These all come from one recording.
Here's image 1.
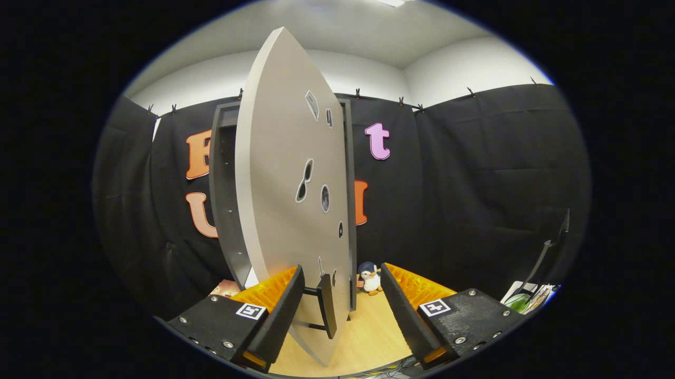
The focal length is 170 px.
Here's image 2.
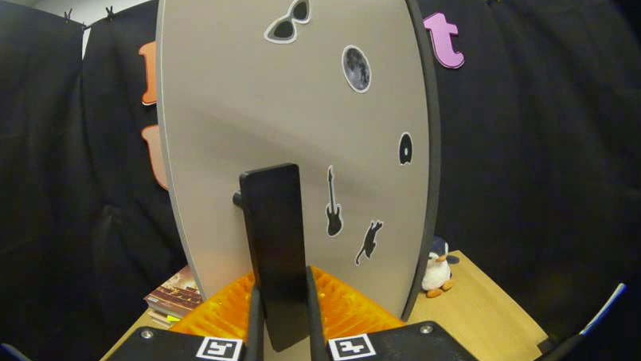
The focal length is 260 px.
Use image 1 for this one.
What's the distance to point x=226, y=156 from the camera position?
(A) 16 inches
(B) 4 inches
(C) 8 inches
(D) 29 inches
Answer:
A
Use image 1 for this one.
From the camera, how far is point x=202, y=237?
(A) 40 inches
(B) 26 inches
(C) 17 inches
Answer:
B
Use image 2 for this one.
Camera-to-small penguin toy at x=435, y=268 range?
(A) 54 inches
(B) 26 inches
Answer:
B
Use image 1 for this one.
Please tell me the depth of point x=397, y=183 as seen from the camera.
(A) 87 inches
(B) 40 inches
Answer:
B
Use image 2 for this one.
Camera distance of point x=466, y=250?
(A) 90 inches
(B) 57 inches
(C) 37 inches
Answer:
C
